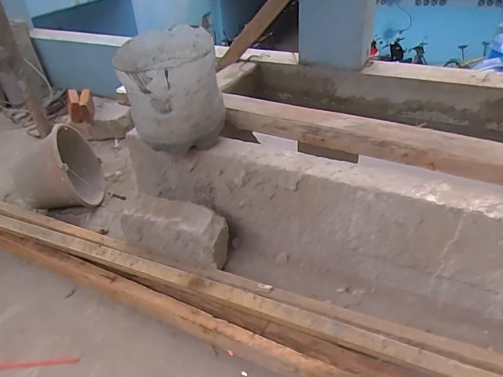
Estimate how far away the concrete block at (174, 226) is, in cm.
110.7
